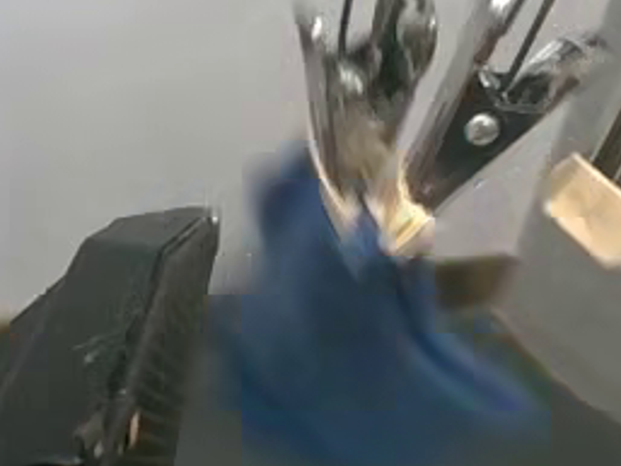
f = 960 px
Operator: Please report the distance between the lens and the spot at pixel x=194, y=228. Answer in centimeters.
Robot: About 9 cm.
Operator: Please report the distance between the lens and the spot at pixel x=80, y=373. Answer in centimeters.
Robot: About 7 cm.
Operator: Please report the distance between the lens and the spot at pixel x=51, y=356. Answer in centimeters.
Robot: About 7 cm.
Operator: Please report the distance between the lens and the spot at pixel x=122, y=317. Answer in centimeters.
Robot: About 8 cm.
